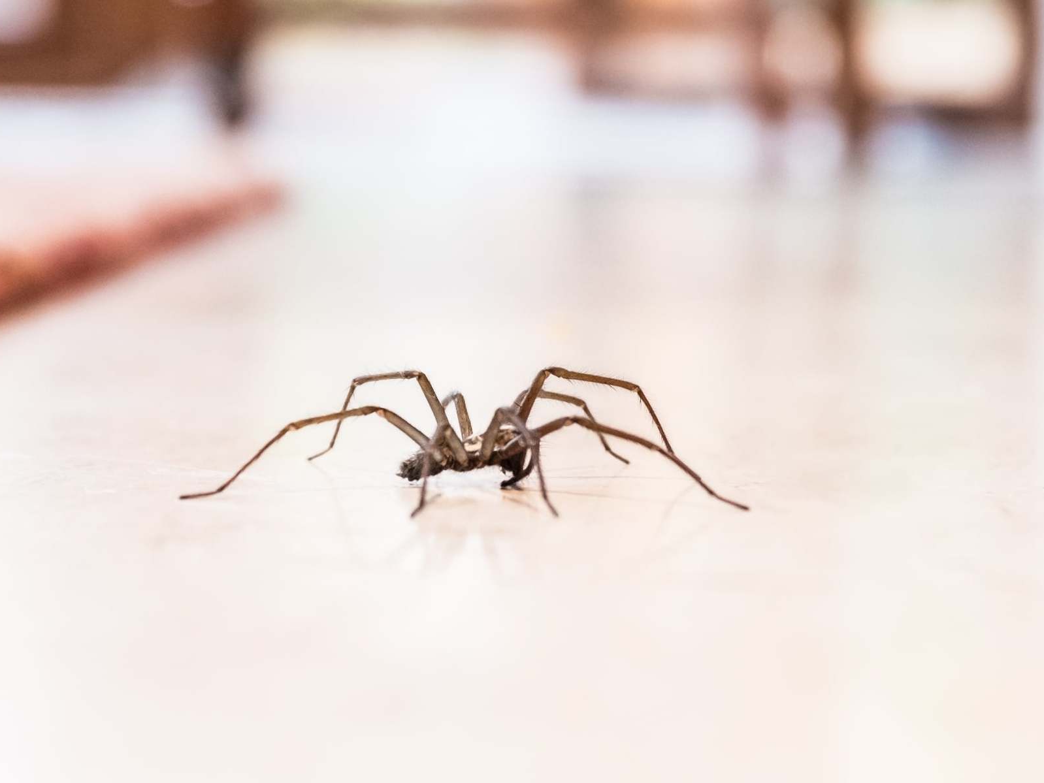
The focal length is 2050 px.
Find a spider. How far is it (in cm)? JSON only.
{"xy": [492, 442], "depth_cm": 21.8}
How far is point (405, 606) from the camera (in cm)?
18.5
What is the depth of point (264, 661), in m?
0.172
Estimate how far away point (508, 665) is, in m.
0.172
